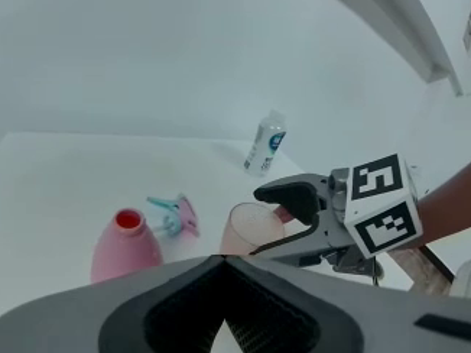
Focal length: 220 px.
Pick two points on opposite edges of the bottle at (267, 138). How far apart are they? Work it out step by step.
Physical size ≈ 17.5 cm
Opposite edges: (251, 174), (279, 113)
Apparent size = √((279 - 251)² + (174 - 113)²) = 67 px
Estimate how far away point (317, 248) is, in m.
0.212
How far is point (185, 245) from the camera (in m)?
0.335
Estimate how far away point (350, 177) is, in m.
0.220
